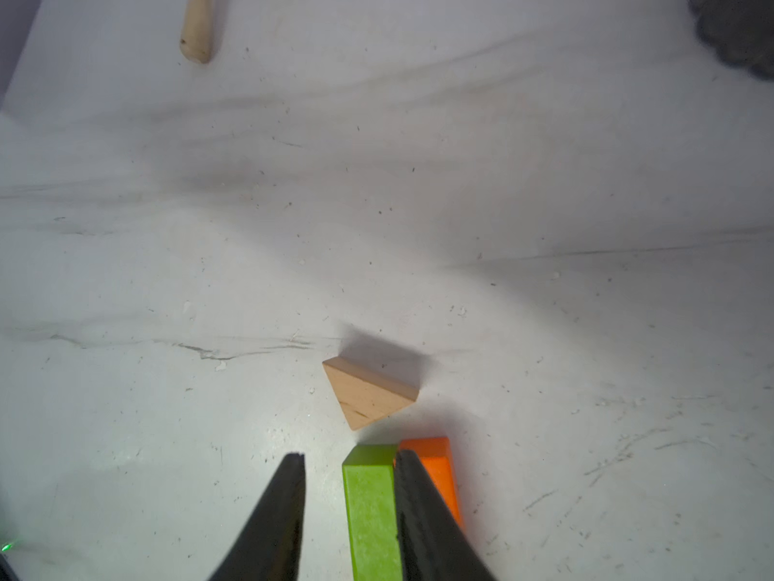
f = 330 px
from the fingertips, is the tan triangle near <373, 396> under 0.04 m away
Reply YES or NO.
NO.
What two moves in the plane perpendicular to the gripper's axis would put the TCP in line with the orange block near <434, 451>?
Right by 4.7 cm, down by 6.8 cm.
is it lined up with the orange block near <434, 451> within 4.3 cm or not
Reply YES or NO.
NO.
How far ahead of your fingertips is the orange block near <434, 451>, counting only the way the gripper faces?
5.9 cm.
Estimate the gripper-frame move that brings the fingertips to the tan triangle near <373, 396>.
Right by 1.4 cm, down by 4.7 cm, forward by 7.5 cm.
